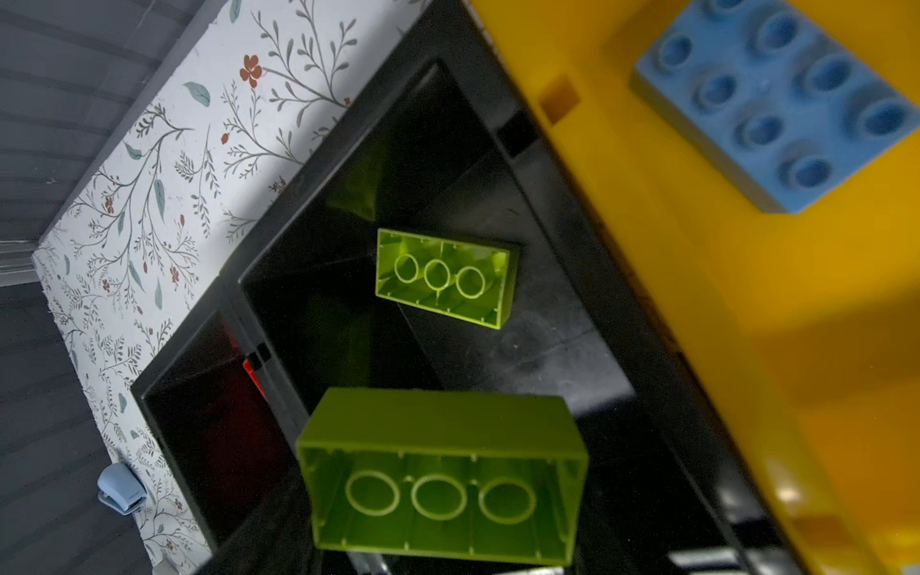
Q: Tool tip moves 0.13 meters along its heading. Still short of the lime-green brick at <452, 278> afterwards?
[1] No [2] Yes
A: 1
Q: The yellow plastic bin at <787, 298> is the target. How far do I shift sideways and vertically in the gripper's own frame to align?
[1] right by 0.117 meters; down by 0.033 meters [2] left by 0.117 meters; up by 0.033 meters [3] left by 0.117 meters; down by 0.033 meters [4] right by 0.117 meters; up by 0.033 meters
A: 4
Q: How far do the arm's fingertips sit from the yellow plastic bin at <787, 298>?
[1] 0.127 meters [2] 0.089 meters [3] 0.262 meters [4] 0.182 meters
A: 1
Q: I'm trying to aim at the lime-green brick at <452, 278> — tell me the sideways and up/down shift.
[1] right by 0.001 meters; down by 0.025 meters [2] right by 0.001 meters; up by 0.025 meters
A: 2
